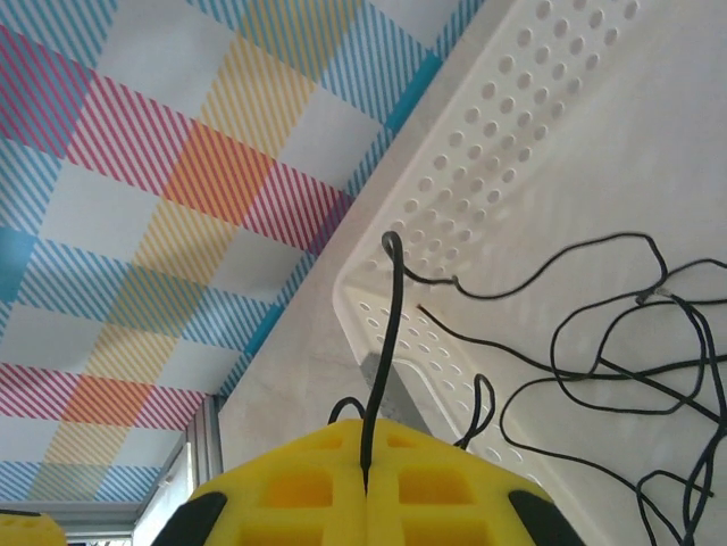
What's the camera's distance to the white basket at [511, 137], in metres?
0.257 metres

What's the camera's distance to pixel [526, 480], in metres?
0.066 metres

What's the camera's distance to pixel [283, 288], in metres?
0.569 metres

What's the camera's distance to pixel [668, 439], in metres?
0.184 metres

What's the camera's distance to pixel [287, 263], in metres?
0.550 metres

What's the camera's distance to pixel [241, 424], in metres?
0.517 metres

